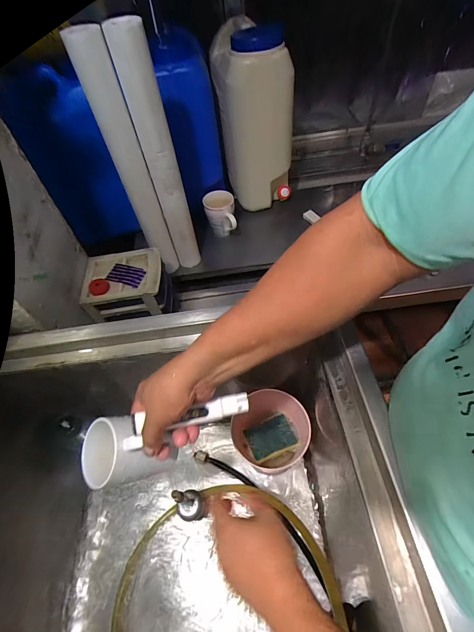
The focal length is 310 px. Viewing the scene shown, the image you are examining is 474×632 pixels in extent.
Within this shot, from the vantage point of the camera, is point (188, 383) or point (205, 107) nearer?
point (188, 383)

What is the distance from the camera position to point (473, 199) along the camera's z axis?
0.195m

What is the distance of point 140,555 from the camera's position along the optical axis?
0.622 meters

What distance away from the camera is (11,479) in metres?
0.661

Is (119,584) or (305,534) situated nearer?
(305,534)

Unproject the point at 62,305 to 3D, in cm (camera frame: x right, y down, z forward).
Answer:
(-31.8, -1.9, 56.5)

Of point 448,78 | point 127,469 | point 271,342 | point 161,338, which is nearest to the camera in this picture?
point 271,342

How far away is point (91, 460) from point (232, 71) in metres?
0.826

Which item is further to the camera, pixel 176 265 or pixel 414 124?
pixel 414 124

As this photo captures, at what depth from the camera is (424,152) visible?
0.220 metres

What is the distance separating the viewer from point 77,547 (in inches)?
25.20

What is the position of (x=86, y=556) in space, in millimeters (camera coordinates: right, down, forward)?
(-305, 486, 627)

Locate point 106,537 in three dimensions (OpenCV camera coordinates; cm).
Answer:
(-27.2, 46.1, 64.4)

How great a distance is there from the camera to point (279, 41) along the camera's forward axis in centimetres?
68.4

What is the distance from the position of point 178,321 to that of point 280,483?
17.79 inches

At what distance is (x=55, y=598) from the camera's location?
577 millimetres

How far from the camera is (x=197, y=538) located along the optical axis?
63.3 centimetres

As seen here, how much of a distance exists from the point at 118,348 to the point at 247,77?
67.5cm

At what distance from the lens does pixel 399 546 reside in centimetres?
31.4

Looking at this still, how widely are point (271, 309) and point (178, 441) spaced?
0.187 meters

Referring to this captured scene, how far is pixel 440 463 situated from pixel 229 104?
2.821ft

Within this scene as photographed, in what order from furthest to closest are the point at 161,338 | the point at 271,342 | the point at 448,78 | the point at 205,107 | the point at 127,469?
the point at 448,78 > the point at 205,107 > the point at 161,338 > the point at 127,469 > the point at 271,342

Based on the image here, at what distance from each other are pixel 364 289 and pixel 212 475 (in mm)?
596
